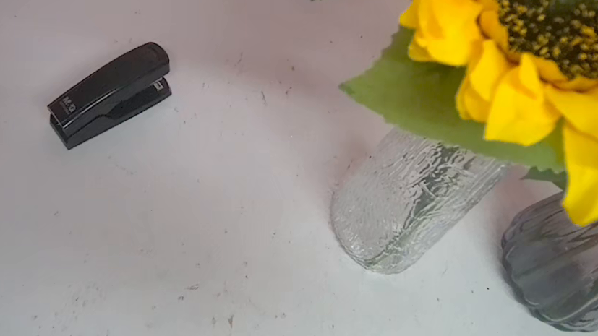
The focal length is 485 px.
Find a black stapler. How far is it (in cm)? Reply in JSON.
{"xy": [111, 93], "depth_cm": 38.4}
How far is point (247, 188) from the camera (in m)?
0.41
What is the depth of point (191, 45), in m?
0.49
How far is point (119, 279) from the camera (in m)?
0.35
